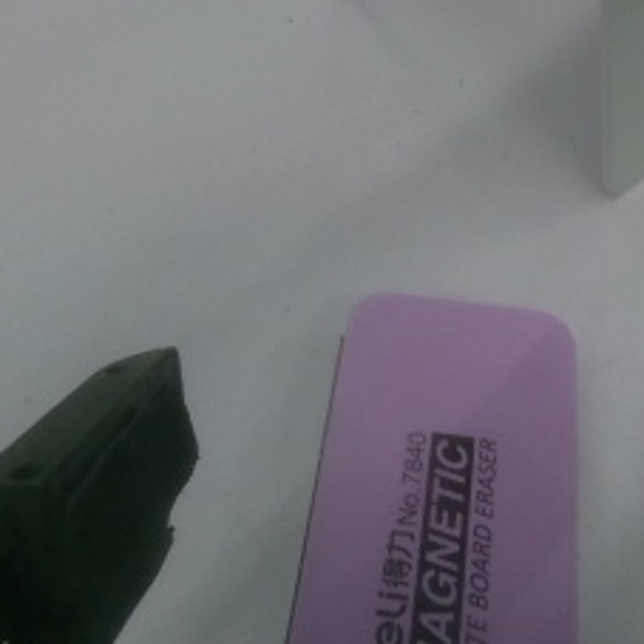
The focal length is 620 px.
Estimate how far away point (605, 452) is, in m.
0.152
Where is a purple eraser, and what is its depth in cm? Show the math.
Pixel: (438, 583)
Opposite edges: (316, 487), (574, 487)
Size in the image = 574 - 316 = 258 px
True size ≈ 5.0 cm
Depth = focal length · true size / size in the image = 620 · 5.0 / 258 = 12.0 cm
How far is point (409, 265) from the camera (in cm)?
17.7
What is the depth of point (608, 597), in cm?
13.9
